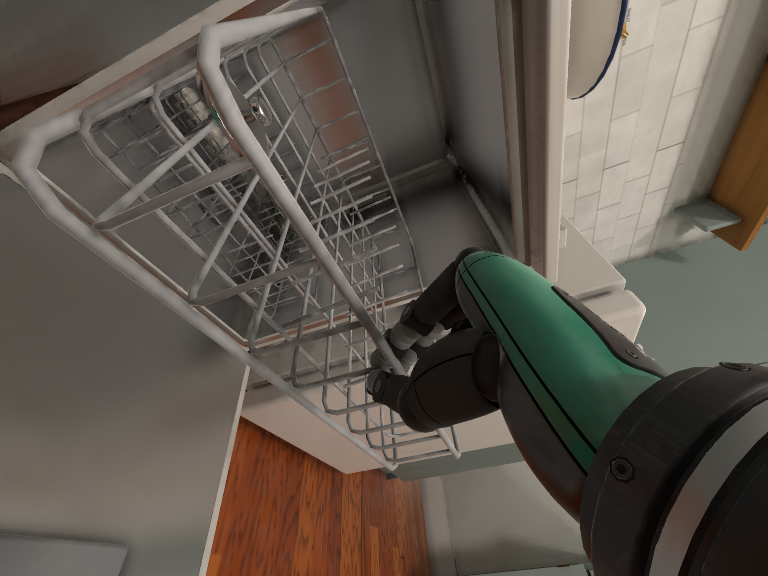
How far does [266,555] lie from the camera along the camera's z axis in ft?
2.17

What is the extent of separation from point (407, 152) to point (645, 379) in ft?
2.80

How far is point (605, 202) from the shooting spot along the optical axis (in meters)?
1.02

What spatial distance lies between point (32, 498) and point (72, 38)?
0.47 meters

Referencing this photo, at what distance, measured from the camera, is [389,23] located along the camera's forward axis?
63.7 cm

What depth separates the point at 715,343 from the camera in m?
0.92

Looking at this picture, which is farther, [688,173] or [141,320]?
[688,173]

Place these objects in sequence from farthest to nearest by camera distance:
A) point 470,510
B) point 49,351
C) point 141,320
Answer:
1. point 470,510
2. point 141,320
3. point 49,351

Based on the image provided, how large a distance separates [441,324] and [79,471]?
376 millimetres

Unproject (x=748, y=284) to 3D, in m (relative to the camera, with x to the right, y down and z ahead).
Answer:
(1.217, -0.012, 0.999)

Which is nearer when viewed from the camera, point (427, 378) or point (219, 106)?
point (219, 106)

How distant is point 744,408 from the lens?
0.05 meters

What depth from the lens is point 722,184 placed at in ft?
3.18

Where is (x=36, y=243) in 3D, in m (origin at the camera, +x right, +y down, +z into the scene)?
(-0.373, -0.048, 0.321)

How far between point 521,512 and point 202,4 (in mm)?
2369

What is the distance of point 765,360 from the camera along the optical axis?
852mm

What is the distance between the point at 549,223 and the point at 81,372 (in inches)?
22.74

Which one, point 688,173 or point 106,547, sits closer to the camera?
point 106,547

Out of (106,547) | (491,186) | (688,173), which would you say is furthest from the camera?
(688,173)

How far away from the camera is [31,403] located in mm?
273

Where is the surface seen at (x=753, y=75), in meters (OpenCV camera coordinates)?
(0.975, -0.561, 0.789)

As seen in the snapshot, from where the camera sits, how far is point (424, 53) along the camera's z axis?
26.63 inches

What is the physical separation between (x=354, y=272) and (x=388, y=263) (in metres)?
0.08
